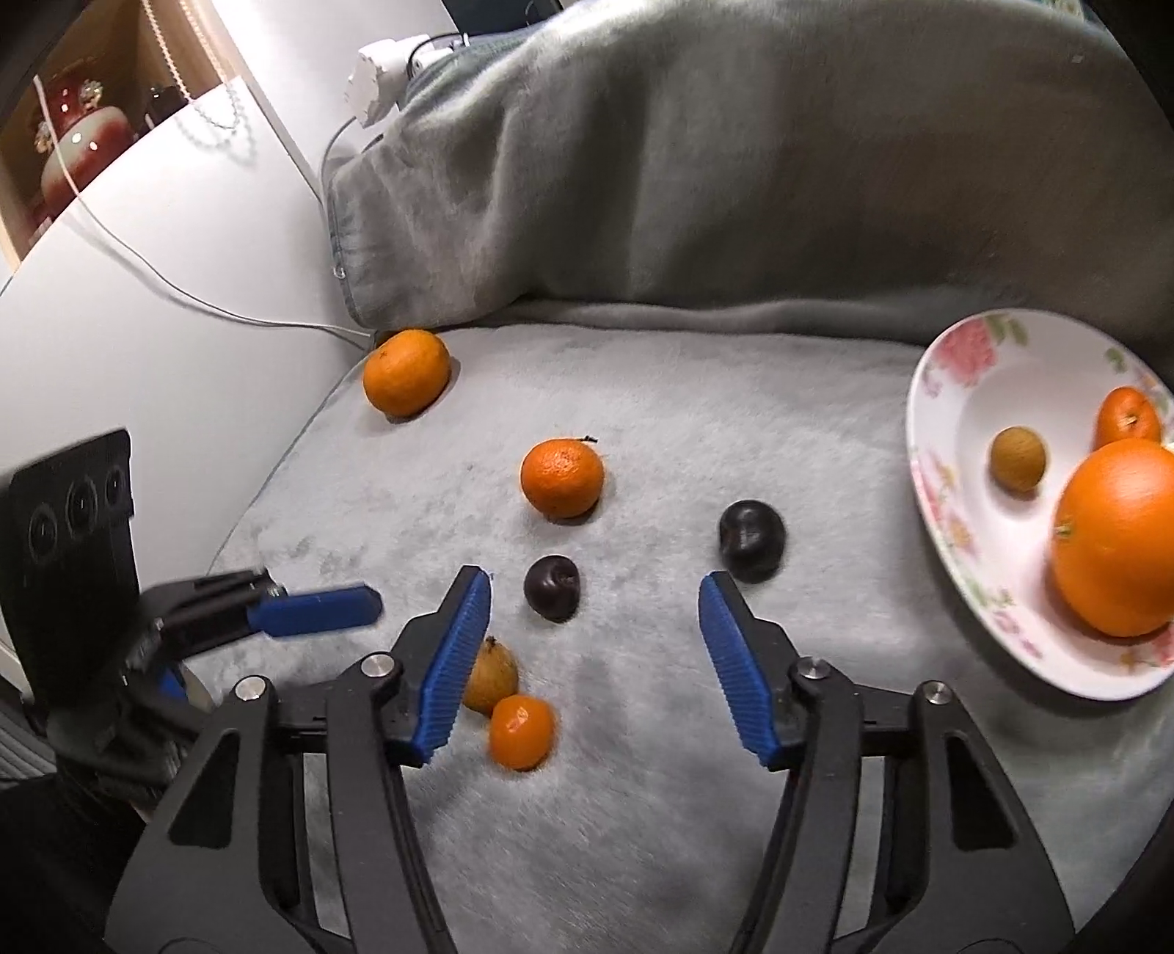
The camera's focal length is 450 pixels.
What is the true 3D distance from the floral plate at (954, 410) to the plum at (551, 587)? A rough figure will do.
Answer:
18 centimetres
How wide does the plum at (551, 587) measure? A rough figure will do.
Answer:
2 centimetres
